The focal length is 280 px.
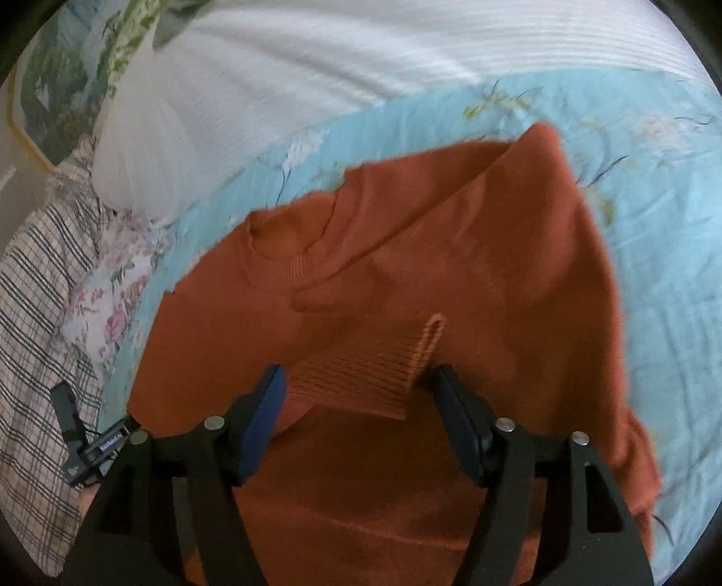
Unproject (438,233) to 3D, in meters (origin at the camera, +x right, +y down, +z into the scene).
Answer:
(0.046, -0.037, 0.156)

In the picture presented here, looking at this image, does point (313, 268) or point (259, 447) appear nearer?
point (259, 447)

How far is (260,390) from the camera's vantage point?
9.1cm

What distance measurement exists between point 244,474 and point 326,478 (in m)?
0.073

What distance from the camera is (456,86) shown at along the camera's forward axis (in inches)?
8.89

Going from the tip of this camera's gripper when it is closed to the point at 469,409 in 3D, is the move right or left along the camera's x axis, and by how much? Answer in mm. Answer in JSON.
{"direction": "right", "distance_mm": 34}

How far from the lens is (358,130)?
278mm

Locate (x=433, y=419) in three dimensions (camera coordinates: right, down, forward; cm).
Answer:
(3.2, 5.2, 10.8)

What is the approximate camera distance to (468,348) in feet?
0.380

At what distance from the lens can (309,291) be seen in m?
0.210

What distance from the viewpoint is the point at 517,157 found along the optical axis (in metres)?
0.122

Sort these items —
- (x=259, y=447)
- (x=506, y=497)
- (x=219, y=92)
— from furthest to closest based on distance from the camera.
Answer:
(x=219, y=92), (x=259, y=447), (x=506, y=497)

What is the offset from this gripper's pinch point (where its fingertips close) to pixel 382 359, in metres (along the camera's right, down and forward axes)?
(0.008, -0.012, -0.019)

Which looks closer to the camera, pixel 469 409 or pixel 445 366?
pixel 469 409

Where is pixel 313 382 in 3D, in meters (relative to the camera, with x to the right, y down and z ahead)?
(-0.021, 0.039, 0.124)

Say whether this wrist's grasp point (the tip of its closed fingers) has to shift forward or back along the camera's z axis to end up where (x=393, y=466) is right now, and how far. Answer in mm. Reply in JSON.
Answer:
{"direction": "back", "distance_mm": 23}

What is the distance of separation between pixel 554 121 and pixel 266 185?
1.083 feet

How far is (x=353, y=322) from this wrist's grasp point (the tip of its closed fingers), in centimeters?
4.2

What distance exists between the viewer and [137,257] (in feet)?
1.700

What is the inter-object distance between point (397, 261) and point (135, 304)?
0.656m

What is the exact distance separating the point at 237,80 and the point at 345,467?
0.429 m

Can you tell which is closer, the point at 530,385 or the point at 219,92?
the point at 530,385

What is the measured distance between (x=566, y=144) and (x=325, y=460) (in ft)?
0.806

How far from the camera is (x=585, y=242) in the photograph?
3.62 inches

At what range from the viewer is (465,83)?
223 mm

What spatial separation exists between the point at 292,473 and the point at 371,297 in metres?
0.117

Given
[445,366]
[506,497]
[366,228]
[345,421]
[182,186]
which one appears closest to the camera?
[506,497]
